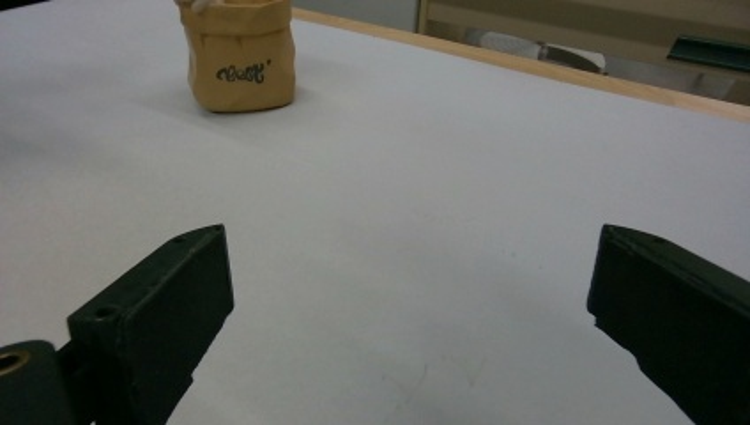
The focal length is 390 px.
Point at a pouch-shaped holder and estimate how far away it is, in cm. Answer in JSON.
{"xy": [241, 73], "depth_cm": 27.1}
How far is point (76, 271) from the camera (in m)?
0.183
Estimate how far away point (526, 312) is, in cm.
17.4
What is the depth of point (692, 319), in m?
0.068
